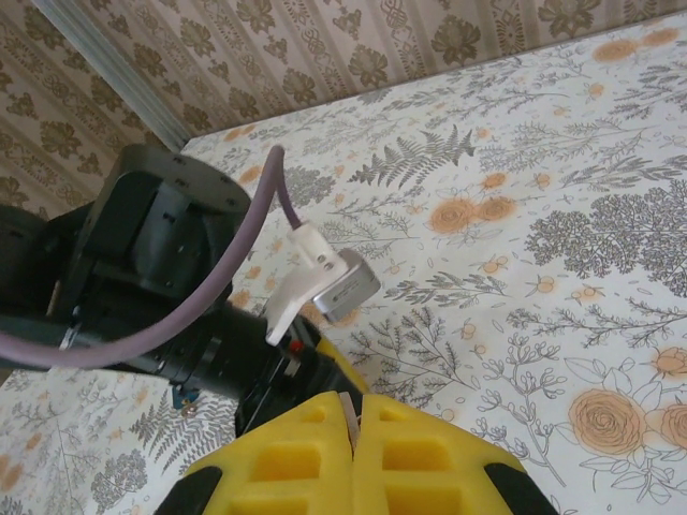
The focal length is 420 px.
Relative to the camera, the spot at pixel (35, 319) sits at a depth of 195 millimeters.
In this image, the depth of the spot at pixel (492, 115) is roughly 480 millimeters.
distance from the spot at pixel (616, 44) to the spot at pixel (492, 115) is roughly 151 millimeters
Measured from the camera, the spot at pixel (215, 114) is 866 millimeters away.
